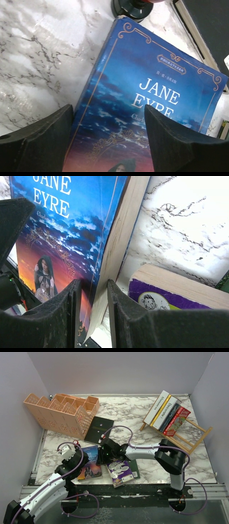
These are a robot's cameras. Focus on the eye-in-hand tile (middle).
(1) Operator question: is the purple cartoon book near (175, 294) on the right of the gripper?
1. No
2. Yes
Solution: 2
